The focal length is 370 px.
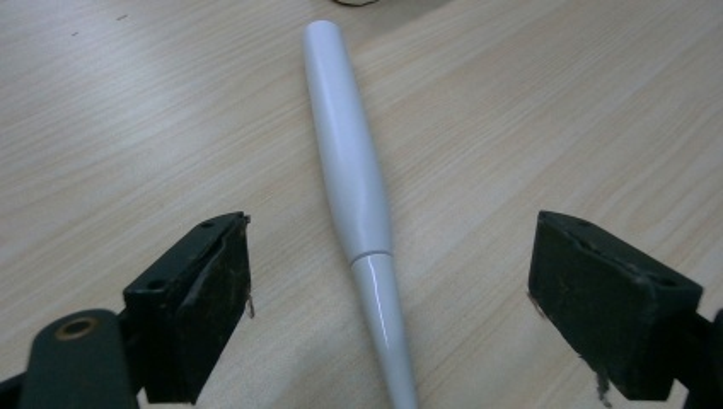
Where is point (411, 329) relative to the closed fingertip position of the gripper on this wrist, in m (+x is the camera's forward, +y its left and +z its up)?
(0.025, -0.009, -0.039)

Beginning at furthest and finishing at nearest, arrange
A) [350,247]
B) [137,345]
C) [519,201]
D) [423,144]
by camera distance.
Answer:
1. [423,144]
2. [519,201]
3. [350,247]
4. [137,345]

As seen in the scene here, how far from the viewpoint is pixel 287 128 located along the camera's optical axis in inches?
7.87

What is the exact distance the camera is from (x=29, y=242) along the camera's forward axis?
0.542 feet

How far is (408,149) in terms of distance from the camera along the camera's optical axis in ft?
0.618

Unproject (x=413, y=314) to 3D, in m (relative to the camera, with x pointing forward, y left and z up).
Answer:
(0.141, -0.020, -0.042)

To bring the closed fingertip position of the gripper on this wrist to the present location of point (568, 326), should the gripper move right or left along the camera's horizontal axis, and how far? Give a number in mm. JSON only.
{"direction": "right", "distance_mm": 37}

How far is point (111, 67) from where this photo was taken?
23.8cm

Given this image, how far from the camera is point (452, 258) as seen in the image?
15.4cm

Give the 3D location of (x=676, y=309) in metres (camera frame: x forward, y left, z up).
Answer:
(0.062, -0.053, -0.018)

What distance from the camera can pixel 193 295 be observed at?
0.227ft

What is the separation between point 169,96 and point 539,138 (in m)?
0.210

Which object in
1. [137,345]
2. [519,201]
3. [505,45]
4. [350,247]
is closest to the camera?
[137,345]

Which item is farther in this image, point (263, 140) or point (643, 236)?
point (263, 140)

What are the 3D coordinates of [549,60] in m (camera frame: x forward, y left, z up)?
(0.225, -0.115, 0.088)

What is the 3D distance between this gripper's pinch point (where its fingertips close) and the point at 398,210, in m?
0.055

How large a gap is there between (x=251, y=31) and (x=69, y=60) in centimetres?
12.1

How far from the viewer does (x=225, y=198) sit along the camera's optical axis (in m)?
0.175

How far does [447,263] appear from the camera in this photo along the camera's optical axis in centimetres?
15.3

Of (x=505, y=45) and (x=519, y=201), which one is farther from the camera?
(x=505, y=45)

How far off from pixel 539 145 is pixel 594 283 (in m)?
0.128

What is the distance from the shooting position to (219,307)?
7.9 centimetres

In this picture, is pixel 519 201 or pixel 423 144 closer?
pixel 519 201

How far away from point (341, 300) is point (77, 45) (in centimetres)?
26.4

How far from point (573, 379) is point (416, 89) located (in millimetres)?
160

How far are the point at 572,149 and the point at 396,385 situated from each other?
5.66 inches

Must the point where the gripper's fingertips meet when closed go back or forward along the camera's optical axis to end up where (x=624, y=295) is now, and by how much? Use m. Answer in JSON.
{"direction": "back", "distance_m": 0.046}
